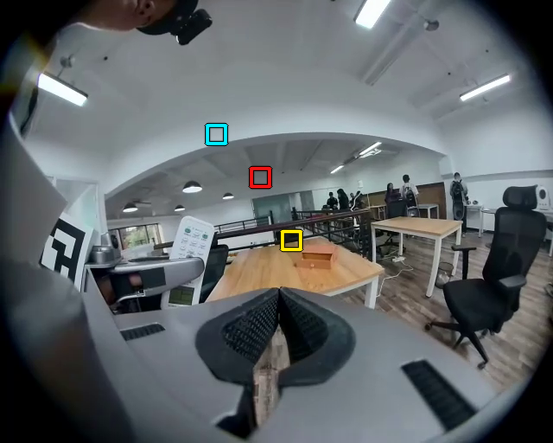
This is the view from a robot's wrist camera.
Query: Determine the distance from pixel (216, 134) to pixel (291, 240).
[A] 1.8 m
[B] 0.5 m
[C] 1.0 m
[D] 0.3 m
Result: [A]
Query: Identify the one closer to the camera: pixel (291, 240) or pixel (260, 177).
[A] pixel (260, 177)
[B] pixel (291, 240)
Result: [B]
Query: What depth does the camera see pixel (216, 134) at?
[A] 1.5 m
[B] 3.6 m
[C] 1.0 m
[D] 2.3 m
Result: [A]
